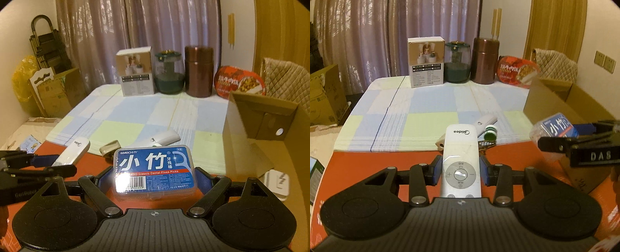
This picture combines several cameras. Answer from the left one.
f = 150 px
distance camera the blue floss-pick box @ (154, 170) It's 12 centimetres away.
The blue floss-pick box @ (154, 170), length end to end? I'd put the blue floss-pick box @ (154, 170) at 7 centimetres.
